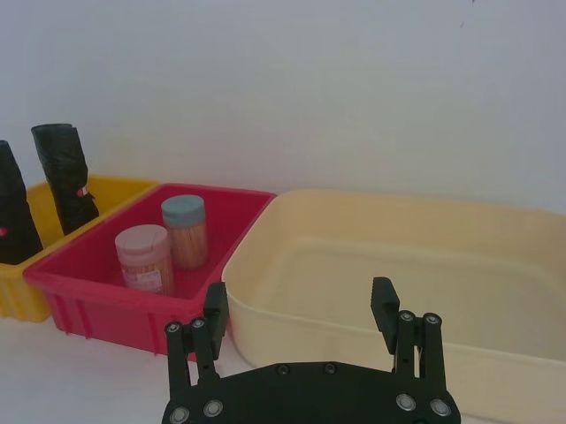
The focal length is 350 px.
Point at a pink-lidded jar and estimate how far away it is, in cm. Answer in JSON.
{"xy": [142, 245], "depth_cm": 32.9}
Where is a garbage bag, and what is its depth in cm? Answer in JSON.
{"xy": [57, 141], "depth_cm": 41.7}
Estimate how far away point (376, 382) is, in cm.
10.6
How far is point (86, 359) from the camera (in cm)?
31.0
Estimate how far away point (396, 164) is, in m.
0.484
